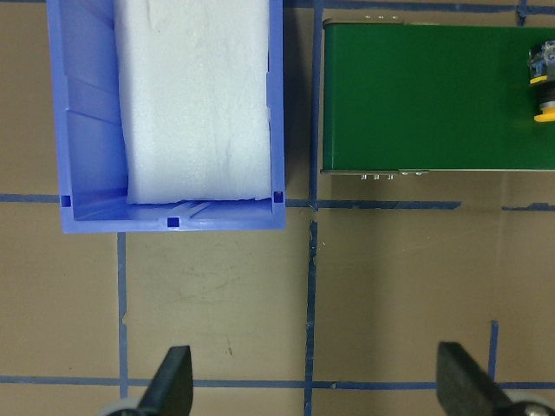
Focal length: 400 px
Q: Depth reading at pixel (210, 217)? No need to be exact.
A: roughly 14 inches
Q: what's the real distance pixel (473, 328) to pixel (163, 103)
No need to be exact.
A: roughly 19 inches
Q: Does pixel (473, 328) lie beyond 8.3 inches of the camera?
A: yes
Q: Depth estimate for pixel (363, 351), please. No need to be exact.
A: roughly 20 inches
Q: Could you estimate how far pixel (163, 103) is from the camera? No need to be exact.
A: roughly 18 inches
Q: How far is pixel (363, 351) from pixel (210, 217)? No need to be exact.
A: roughly 11 inches
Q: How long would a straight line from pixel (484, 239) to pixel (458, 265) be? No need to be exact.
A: roughly 2 inches
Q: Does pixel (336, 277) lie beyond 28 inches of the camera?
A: no
